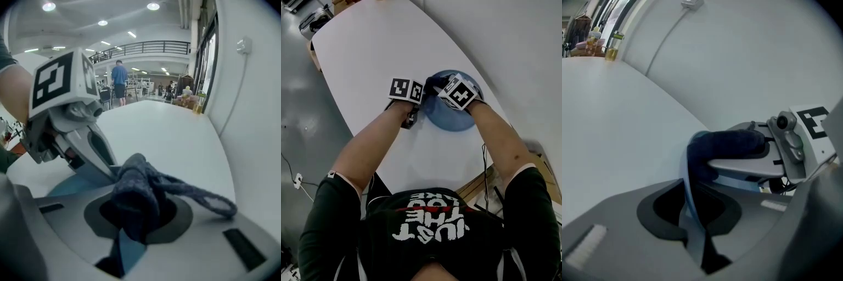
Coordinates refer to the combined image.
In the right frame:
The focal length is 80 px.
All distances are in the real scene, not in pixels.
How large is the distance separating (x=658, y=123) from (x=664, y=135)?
3.8 cm

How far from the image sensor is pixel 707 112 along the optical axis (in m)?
0.42

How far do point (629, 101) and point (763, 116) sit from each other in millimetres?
557

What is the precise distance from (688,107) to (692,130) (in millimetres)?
206

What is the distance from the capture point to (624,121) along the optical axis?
0.397ft

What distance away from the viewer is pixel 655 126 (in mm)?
173

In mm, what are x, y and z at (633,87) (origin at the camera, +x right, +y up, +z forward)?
(-223, 179, 185)

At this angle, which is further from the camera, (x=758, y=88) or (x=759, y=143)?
(x=758, y=88)

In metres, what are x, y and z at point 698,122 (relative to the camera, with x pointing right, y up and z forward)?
(-0.014, 0.072, 0.332)

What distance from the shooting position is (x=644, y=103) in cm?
18.4

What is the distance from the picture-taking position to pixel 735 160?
102 millimetres

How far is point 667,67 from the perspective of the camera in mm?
314

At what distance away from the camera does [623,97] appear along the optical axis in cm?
14.2

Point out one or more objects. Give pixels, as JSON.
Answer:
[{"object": "cloth", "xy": [727, 144]}]

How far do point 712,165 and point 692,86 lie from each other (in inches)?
15.69

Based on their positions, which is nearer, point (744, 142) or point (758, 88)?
point (744, 142)

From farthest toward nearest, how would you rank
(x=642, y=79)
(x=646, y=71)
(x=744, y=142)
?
(x=646, y=71) → (x=642, y=79) → (x=744, y=142)

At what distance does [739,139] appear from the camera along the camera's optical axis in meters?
0.10
